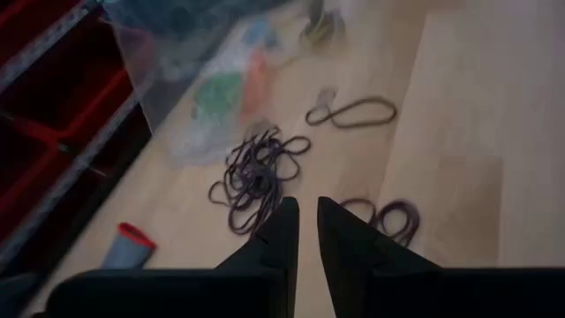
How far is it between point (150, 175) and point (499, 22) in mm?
517

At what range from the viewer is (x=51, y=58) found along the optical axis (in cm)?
104.5

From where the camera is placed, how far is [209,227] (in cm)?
33.4

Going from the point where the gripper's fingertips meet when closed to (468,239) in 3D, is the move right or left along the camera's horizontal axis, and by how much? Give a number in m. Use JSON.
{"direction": "right", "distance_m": 0.118}

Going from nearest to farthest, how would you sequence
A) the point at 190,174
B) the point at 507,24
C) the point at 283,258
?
the point at 283,258
the point at 507,24
the point at 190,174

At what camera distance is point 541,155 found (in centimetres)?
20.5

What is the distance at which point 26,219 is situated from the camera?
3.026 feet

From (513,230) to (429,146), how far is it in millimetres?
92

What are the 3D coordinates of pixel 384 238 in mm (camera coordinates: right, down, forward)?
(26, 20, 74)

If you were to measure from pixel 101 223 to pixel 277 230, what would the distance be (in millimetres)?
505

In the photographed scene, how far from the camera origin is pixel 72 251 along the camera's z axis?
46.5 cm

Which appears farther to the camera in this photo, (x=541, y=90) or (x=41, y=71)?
(x=41, y=71)

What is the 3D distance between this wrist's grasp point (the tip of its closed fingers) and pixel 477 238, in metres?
0.153

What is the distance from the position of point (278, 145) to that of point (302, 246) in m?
0.137

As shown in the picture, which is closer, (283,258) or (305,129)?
(283,258)

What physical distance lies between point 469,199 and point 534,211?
0.037 meters

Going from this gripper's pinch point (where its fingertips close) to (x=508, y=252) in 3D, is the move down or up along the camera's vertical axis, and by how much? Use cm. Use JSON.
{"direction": "down", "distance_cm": 3.9}

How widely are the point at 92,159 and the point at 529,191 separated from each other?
1300 millimetres

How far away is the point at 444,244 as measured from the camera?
0.203 meters

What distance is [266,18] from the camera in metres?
0.637

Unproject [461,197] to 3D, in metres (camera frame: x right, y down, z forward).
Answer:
(0.134, 0.027, 0.215)

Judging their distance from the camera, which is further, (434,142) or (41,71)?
(41,71)

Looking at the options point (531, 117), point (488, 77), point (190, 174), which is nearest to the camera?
point (531, 117)

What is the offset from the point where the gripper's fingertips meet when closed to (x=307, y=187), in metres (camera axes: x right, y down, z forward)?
(0.014, 0.008, 0.186)

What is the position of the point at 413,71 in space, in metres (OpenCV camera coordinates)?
(0.144, -0.101, 0.317)

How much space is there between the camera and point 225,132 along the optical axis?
439 millimetres

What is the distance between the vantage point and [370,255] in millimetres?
64
